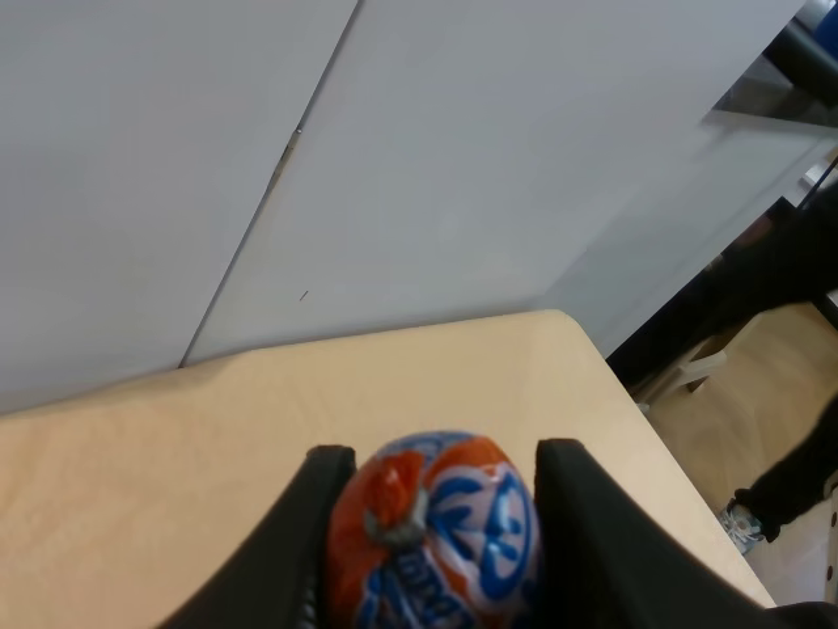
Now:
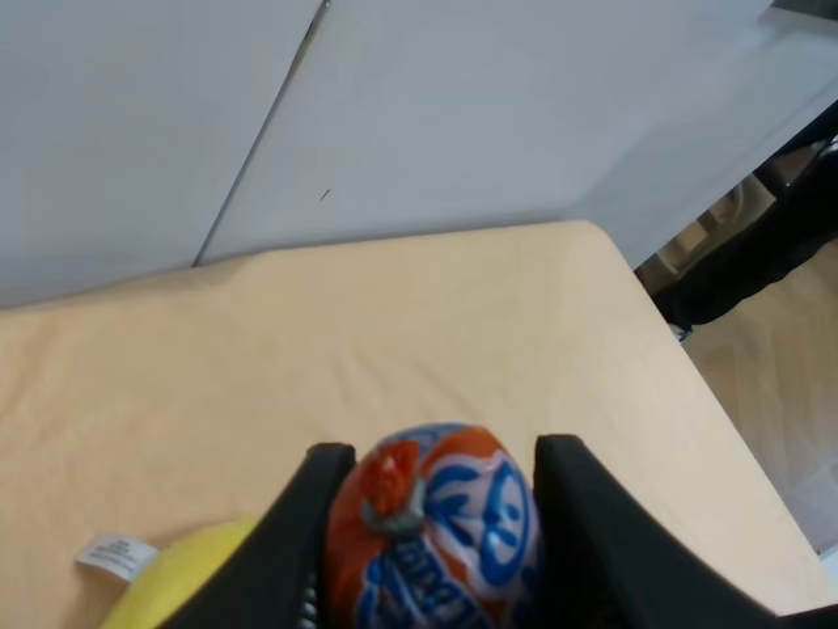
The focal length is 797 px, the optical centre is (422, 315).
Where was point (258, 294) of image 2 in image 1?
[241, 391]
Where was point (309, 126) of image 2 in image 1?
[287, 235]
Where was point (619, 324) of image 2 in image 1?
[592, 408]
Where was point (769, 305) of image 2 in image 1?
[751, 384]
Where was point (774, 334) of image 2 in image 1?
[758, 413]
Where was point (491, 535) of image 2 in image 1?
moved
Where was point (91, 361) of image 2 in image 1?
[80, 462]
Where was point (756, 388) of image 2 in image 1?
[743, 467]
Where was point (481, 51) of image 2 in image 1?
[443, 163]
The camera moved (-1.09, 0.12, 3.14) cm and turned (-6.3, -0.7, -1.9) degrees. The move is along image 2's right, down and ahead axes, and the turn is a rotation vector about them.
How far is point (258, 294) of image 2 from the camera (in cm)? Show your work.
Same point in image 1: (241, 391)
Lens distortion: small
With the camera's turn undone = (241, 391) rotated by (6.3, 0.7, 1.9) degrees = (251, 297)
Disparity in x = 251 - 258 = -7 px, too small to triangulate
Depth ~ 53.4 cm
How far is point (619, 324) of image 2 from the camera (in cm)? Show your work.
Same point in image 1: (592, 408)
Lens distortion: small
With the camera's turn undone = (592, 408) rotated by (6.3, 0.7, 1.9) degrees = (599, 326)
Disparity in x = 599 - 619 = -20 px
Pixels from centre = 599 - 422 = 177 px
Depth = (focal length * move right - pixels from centre * move ahead) / disparity = (797 * (-1.09) - 177 * 3.14) / (-20) = (-868.73 - 555.78) / (-20) = -1424.51 / (-20) = 71.2 cm
